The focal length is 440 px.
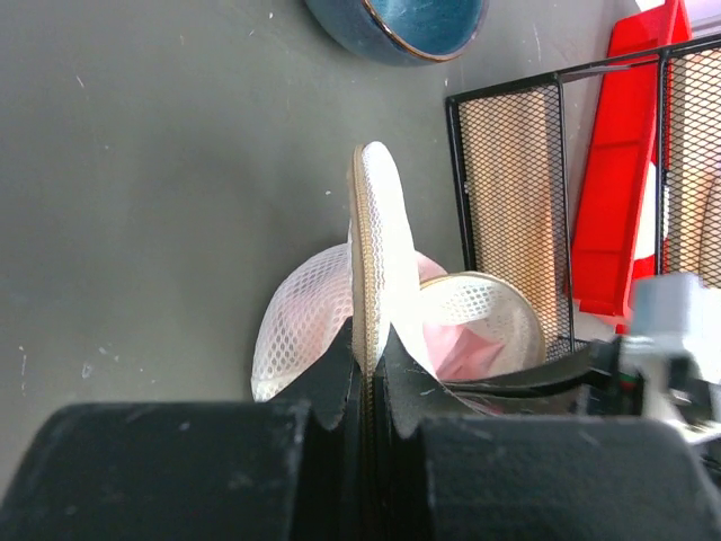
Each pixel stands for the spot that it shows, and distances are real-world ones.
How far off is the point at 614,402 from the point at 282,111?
23.6cm

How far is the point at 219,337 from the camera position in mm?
243

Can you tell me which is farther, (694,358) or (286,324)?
(286,324)

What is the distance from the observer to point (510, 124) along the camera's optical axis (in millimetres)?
334

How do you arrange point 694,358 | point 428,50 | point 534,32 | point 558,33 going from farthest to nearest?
point 558,33
point 534,32
point 428,50
point 694,358

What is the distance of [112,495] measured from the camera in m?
0.030

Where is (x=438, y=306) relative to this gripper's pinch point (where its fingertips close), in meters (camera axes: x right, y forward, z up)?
(0.047, 0.142, -0.004)

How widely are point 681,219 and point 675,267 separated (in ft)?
0.106

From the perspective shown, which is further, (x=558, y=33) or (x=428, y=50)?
(x=558, y=33)

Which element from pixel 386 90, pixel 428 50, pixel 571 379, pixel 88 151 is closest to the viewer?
pixel 88 151

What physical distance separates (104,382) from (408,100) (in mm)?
273

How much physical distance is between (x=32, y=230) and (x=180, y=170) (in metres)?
0.069

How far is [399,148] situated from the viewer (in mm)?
333

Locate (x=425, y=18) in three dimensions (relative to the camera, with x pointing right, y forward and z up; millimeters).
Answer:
(40, 297, 172)

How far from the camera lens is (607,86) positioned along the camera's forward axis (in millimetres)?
600

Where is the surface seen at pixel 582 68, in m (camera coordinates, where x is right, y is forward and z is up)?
(0.146, 0.293, 0.137)

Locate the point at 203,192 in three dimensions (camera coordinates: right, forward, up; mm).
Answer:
(-86, 231, 42)

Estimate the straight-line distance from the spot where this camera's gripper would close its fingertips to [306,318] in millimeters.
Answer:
103

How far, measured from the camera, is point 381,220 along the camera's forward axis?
0.390 feet

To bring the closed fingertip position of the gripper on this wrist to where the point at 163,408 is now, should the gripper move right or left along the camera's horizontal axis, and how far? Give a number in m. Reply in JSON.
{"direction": "left", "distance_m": 0.017}

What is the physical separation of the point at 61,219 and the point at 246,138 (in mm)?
100

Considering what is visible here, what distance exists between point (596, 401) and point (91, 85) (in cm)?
27.6

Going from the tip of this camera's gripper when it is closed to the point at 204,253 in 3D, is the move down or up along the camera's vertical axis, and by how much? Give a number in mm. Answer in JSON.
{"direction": "up", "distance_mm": 29}

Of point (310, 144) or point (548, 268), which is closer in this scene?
point (310, 144)

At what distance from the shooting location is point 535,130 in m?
0.321

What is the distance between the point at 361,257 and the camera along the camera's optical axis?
116 mm

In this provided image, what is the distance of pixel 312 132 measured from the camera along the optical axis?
276mm
